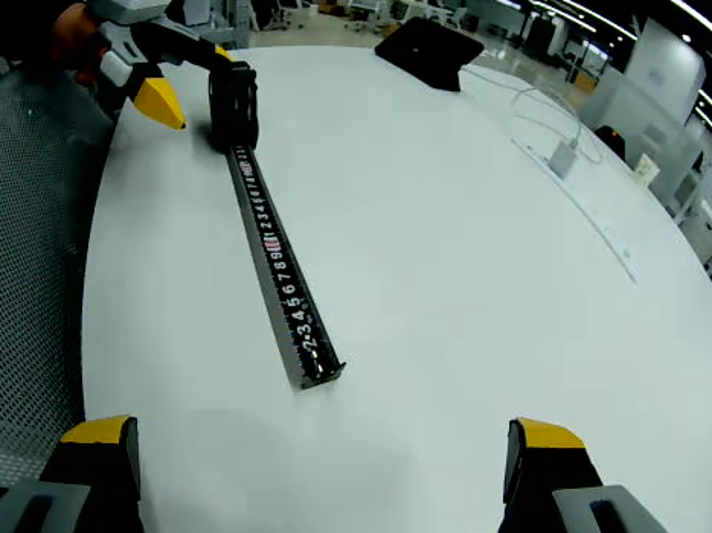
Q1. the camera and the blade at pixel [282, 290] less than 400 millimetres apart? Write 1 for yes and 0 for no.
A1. 1

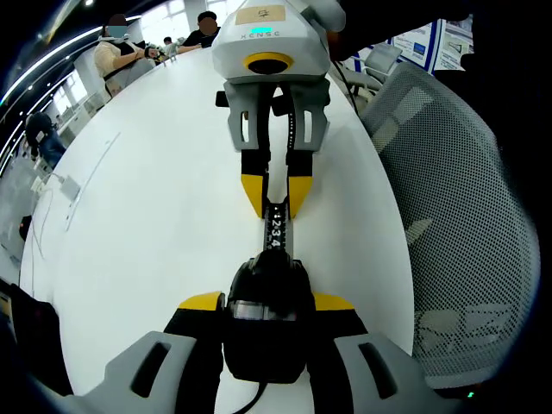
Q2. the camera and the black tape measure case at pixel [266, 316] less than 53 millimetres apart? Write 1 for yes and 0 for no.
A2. 0

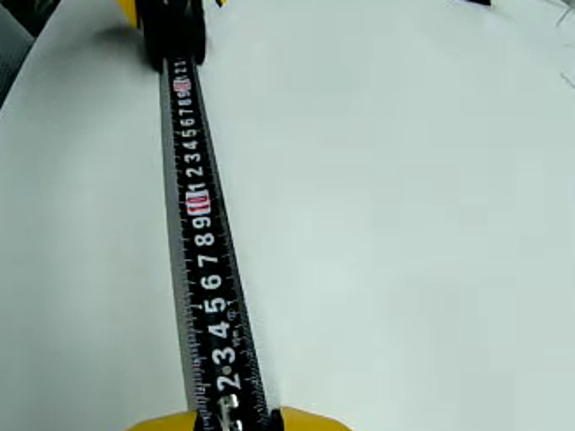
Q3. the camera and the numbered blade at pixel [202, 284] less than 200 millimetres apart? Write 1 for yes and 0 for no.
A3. 1

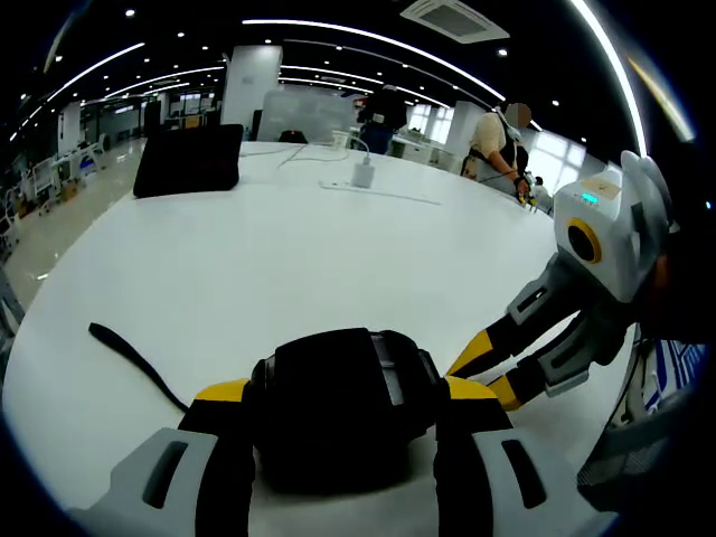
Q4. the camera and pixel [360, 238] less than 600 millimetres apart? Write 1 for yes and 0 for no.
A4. 1

